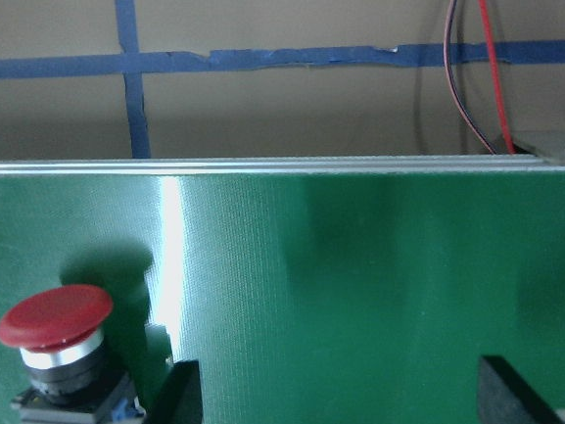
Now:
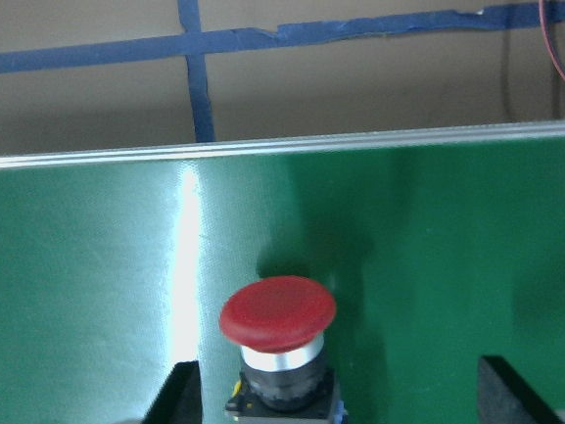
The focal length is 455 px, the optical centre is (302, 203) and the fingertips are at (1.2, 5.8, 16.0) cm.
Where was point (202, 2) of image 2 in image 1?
[140, 24]
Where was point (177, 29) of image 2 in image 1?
[116, 49]
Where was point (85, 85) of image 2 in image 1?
[29, 97]
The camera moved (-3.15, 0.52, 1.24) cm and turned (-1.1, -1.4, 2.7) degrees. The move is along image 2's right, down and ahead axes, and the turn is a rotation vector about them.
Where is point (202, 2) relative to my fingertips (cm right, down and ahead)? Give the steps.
In image 1: (140, 24)
Lens distortion: small
Corrected for the turn = (140, 24) rotated by (1.1, 1.4, -2.7) degrees = (143, 23)
Shift in x = 143 - 202 = -59 px
Pixels from centre = 143 - 302 = -159 px
Depth = (focal length * move right - pixels from centre * move ahead) / shift = (455 * (-3.15) - (-159) * 1.24) / (-59) = (-1433.25 - (-197.16)) / (-59) = -1236.09 / (-59) = 21.0 cm
Right of the camera = (x - centre x) * depth / focal length = (202 - 302) * 21.0 / 455 = -4.6 cm
Down from the camera = (y - centre y) * depth / focal length = (2 - 203) * 21.0 / 455 = -9.3 cm
Offset = (right, down, depth) - fingertips = (-4.6, -9.3, 21.0) - (1.2, 5.8, 16.0) = (-5.8, -15.1, 5.0) cm
Between the fingers? no
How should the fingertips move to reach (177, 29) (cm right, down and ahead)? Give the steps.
In image 1: (116, 49)
Lens distortion: small
Corrected for the turn = (116, 49) rotated by (1.1, 1.4, -2.7) degrees = (120, 49)
Shift in x = 120 - 177 = -57 px
Pixels from centre = 120 - 302 = -182 px
Depth = (focal length * move right - pixels from centre * move ahead) / shift = (455 * (-3.15) - (-182) * 1.24) / (-57) = (-1433.25 - (-225.68)) / (-57) = -1207.57 / (-57) = 21.2 cm
Right of the camera = (x - centre x) * depth / focal length = (177 - 302) * 21.2 / 455 = -5.8 cm
Down from the camera = (y - centre y) * depth / focal length = (29 - 203) * 21.2 / 455 = -8.1 cm
Offset = (right, down, depth) - fingertips = (-5.8, -8.1, 21.2) - (1.2, 5.8, 16.0) = (-7.0, -13.9, 5.2) cm
Between the fingers? no
